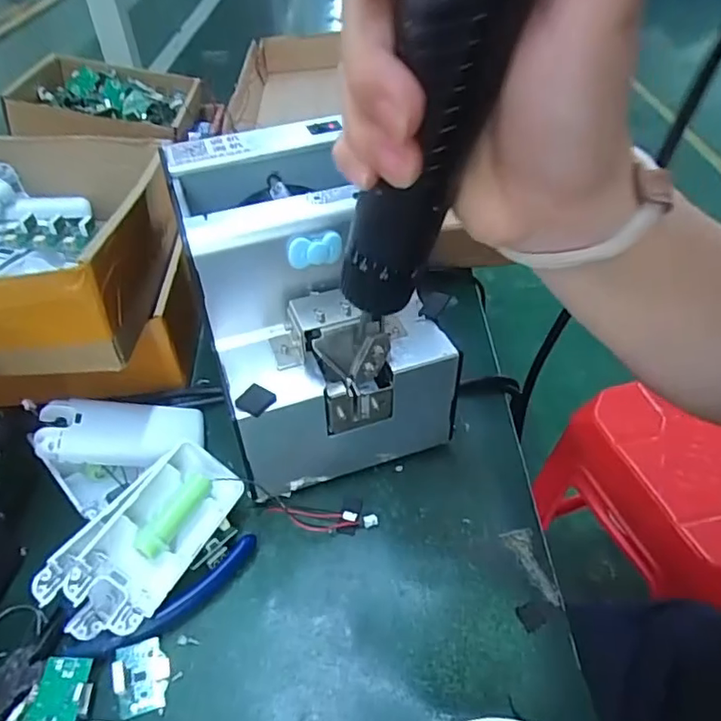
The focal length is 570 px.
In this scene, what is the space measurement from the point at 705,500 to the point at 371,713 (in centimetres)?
49.5

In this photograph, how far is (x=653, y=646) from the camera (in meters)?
0.398

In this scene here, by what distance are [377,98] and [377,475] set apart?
0.229 meters

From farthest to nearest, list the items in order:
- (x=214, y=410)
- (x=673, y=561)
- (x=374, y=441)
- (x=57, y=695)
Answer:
1. (x=673, y=561)
2. (x=214, y=410)
3. (x=374, y=441)
4. (x=57, y=695)

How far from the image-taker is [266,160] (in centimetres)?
34.2

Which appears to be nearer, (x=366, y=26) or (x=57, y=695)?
(x=366, y=26)

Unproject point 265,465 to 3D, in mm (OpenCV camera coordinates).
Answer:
(-51, 56, 306)

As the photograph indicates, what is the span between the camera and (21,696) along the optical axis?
0.251 metres

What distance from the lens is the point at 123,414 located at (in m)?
0.346

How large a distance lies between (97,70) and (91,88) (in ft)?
0.101

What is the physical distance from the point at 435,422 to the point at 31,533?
24.0cm

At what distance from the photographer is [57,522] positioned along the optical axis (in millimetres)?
316

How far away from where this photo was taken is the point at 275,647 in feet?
0.910

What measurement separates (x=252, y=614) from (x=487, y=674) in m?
0.117

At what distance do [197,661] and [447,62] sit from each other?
27.4 centimetres

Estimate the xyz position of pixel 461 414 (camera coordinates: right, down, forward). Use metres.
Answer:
(0.067, 0.036, 0.381)

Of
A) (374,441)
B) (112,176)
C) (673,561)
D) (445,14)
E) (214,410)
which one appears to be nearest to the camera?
(445,14)

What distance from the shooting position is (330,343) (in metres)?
0.292

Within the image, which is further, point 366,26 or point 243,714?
point 243,714

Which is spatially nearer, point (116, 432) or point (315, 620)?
point (315, 620)

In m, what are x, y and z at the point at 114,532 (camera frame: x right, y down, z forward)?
(-0.123, 0.086, 0.281)

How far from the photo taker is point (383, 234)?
21.9cm

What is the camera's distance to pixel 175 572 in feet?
0.946
